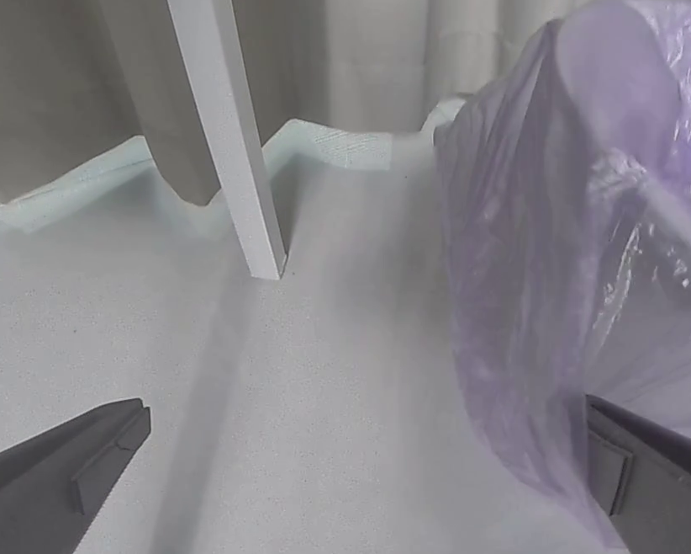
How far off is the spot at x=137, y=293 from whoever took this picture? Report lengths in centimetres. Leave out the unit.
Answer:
36.7
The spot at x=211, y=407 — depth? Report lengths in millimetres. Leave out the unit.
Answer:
306
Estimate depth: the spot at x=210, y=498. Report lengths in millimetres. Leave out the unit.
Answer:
270
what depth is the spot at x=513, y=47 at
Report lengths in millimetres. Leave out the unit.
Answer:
407
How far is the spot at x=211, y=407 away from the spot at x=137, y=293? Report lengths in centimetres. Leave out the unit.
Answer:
13.1
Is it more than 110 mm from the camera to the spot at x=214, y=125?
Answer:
yes
